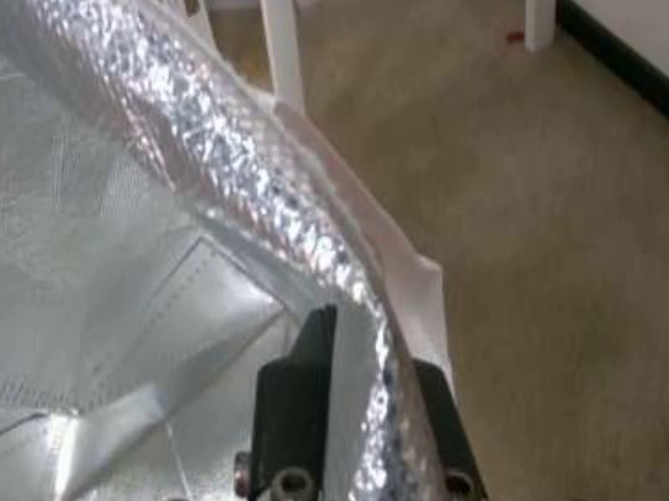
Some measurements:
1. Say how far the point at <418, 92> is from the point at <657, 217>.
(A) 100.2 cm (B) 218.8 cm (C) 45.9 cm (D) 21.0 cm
C
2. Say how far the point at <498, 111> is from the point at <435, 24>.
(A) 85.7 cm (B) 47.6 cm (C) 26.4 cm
C
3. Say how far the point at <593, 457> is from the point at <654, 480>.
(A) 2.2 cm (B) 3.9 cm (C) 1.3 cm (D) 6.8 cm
D
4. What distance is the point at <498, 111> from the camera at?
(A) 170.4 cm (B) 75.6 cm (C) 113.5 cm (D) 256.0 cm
C
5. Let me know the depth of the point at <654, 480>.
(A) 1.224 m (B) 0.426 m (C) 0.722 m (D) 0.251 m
C
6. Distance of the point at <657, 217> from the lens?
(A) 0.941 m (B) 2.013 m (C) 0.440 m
A
